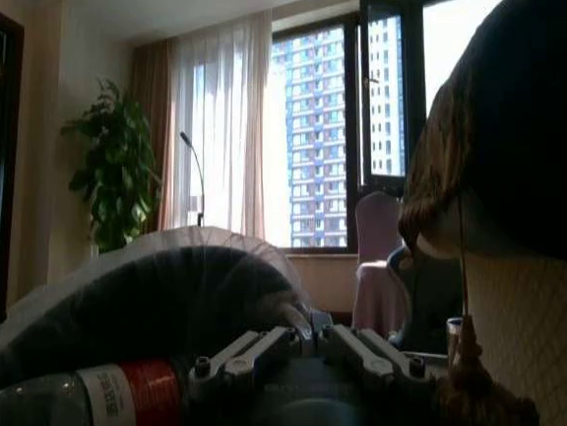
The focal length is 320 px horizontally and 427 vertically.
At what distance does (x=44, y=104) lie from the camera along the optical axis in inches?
111.00

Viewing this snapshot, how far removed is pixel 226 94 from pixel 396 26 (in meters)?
1.721

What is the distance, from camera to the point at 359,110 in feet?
9.989

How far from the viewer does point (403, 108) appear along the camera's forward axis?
2905mm

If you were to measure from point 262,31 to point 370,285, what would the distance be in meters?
2.170

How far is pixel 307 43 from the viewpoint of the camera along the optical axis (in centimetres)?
328.6

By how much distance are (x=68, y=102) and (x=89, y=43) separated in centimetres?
52.8

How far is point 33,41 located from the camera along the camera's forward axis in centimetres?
291.9

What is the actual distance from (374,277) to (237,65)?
2158 mm

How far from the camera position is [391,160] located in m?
2.893

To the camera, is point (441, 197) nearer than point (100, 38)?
Yes

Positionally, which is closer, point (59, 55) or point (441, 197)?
point (441, 197)

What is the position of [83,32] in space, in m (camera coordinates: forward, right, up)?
(3.034, -1.922, 1.297)

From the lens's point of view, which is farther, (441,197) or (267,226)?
(267,226)

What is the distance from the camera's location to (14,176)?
2.790 m

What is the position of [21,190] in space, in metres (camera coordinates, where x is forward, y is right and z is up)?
(2.845, -2.375, 0.149)

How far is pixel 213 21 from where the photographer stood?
3276 millimetres
